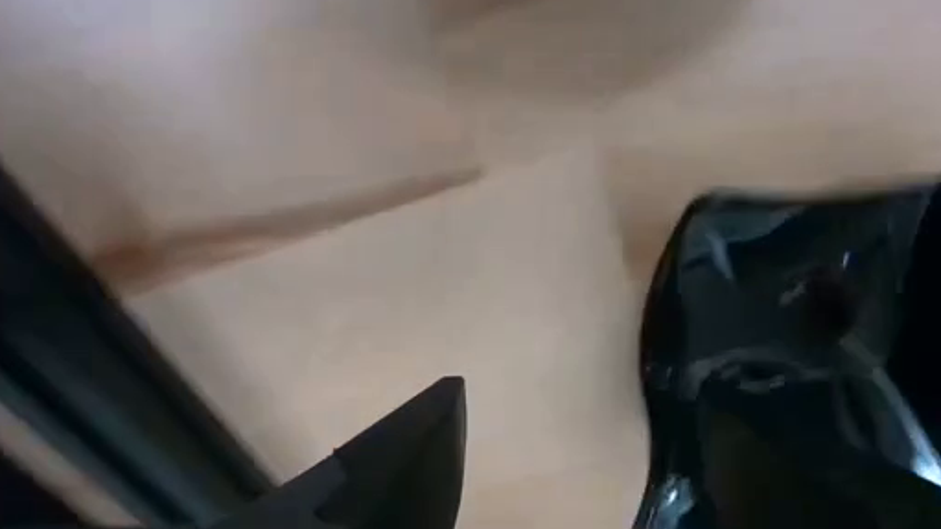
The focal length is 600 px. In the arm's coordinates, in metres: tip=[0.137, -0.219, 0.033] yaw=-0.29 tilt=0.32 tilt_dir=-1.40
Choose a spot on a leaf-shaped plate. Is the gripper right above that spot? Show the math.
Leaf-shaped plate: at (866, 319)
Where the gripper would land: (562, 303)
Gap right in the image: about 0.060 m
Gap up in the image: about 0.004 m
Image right, in the arm's axes = (cos(yaw), sin(yaw)) = (cos(-0.29), sin(-0.29)) = (0.958, -0.286)
Image up, in the arm's axes = (-sin(yaw), cos(yaw)) = (0.286, 0.958)
Move = gap right * image right + gap up * image up = 0.060 * (0.958, -0.286) + 0.004 * (0.286, 0.958) = (0.059, -0.013) m
New position = tip + move = (0.137, -0.219) + (0.059, -0.013) = (0.196, -0.232) m
Distance to move = sqrt(0.059^2 + (-0.013)^2) = 0.060 m
Lined up (within 0.02 m)? 0.060 >= 0.02, so no
